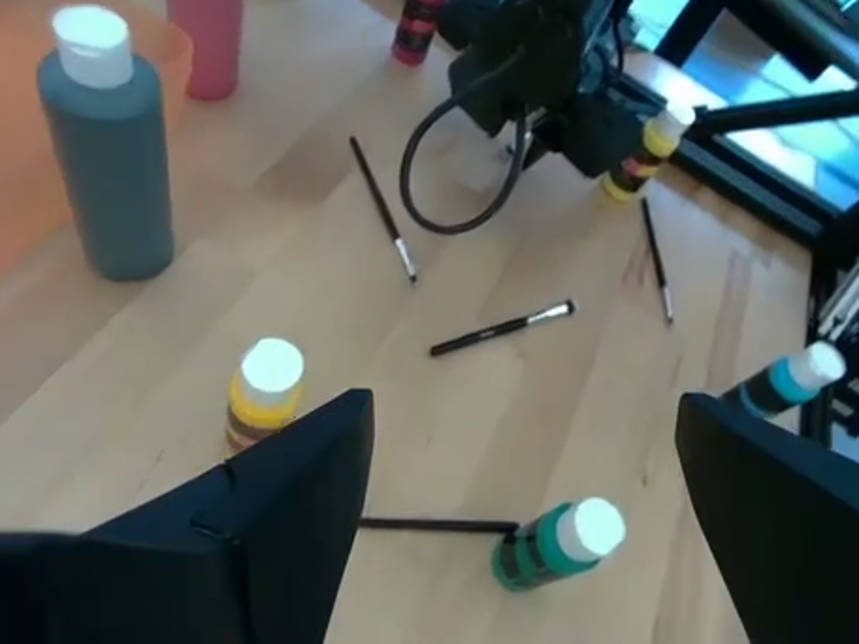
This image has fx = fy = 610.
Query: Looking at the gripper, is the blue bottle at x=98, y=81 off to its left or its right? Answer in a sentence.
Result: Measured against the claw, the blue bottle at x=98, y=81 lies left.
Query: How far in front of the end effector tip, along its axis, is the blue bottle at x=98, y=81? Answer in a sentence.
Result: Looking down the gripper's axis, the fingertips are behind the blue bottle at x=98, y=81 by 0.181 meters.
